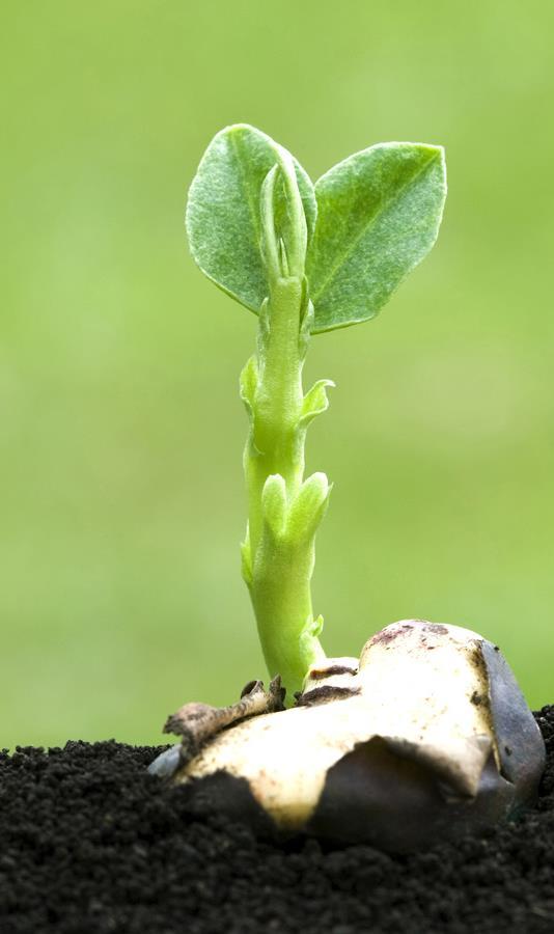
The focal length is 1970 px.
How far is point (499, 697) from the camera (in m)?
0.144
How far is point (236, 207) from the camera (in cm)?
16.4
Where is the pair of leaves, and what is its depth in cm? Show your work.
Location: (338, 222)
Endpoints: (187, 218), (438, 224)
Apparent size = √((438 - 187)² + (224 - 218)²) = 251 px
Real size ≈ 2.1 cm
Depth = focal length × real size / apparent size = 1970 × 2.1 / 251 = 16.5 cm
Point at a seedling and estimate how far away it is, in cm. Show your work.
Location: (411, 675)
Endpoints: (271, 140), (375, 841)
Apparent size = √((375 - 271)² + (841 - 140)²) = 709 px
Real size ≈ 5.6 cm
Depth = focal length × real size / apparent size = 1970 × 5.6 / 709 = 15.6 cm
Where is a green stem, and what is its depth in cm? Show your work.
Location: (282, 447)
Endpoints: (278, 153), (291, 692)
Apparent size = √((291 - 278)² + (692 - 153)²) = 539 px
Real size ≈ 4.3 cm
Depth = focal length × real size / apparent size = 1970 × 4.3 / 539 = 15.7 cm
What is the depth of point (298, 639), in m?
0.159
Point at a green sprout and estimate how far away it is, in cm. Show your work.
Location: (295, 303)
Endpoints: (270, 672), (324, 174)
Apparent size = √((324 - 270)² + (672 - 174)²) = 501 px
Real size ≈ 4.1 cm
Depth = focal length × real size / apparent size = 1970 × 4.1 / 501 = 16.1 cm
